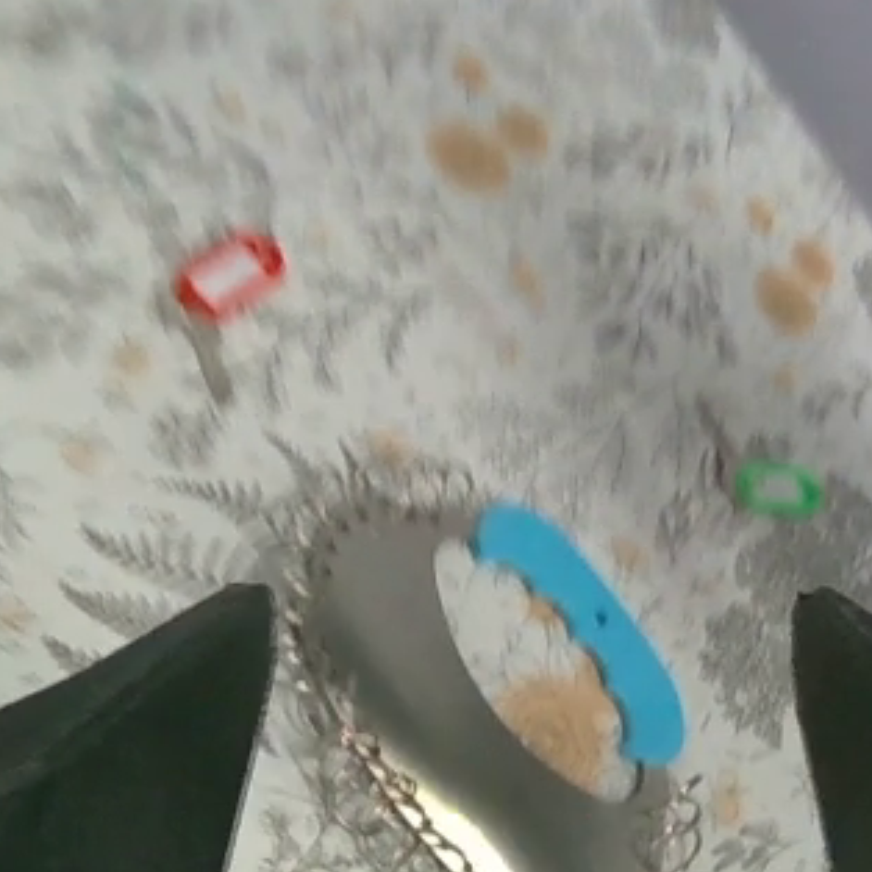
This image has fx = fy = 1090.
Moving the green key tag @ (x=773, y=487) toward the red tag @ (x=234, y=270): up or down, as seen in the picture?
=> up
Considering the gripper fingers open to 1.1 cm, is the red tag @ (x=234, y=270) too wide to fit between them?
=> Yep.
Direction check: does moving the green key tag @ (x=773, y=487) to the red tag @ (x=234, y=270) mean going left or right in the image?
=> left
